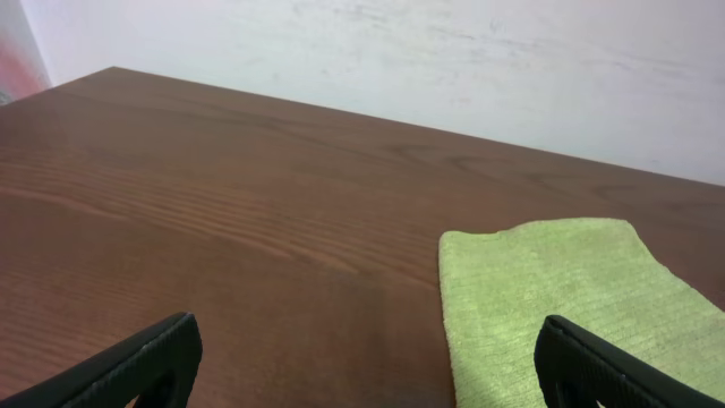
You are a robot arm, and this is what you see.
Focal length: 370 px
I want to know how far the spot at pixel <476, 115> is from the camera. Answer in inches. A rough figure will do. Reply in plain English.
The distance from the camera to the spot at pixel <476, 115> is 24 inches.
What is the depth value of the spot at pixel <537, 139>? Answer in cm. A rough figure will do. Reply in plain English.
The distance from the camera to the spot at pixel <537, 139> is 61 centimetres.
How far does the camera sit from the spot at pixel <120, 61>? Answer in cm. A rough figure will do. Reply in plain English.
Measured from the camera, the spot at pixel <120, 61> is 67 centimetres away.
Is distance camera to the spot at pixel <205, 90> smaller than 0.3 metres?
no
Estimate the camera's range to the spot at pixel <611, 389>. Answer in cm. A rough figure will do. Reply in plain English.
The spot at pixel <611, 389> has a depth from the camera of 7 centimetres.
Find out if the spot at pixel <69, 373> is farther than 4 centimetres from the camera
yes
